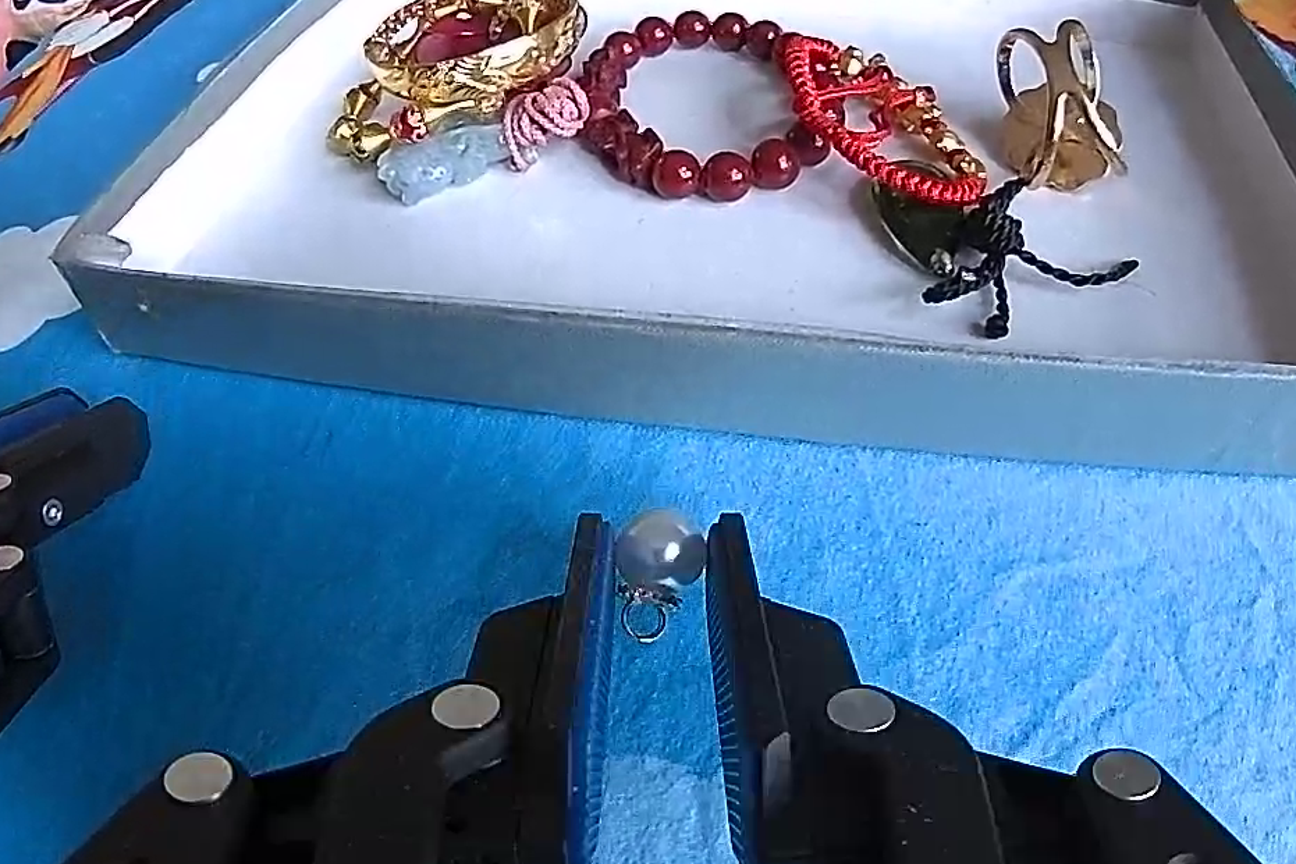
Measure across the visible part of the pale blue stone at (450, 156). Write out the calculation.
Physical size ≈ 3.2 cm
Edge pixels: (382, 182), (501, 137)
Apparent size = √((501 - 382)² + (182 - 137)²) = 127 px
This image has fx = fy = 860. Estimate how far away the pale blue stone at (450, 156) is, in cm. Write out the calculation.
Distance from the camera = focal length · physical size / apparent size = 860 · 3.2 / 127 = 21.7 cm
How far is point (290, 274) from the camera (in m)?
0.20
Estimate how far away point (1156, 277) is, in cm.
17.0
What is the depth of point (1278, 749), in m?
0.10
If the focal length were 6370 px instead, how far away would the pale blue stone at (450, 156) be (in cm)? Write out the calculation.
Distance from the camera = focal length · physical size / apparent size = 6370 · 3.2 / 127 = 160.5 cm
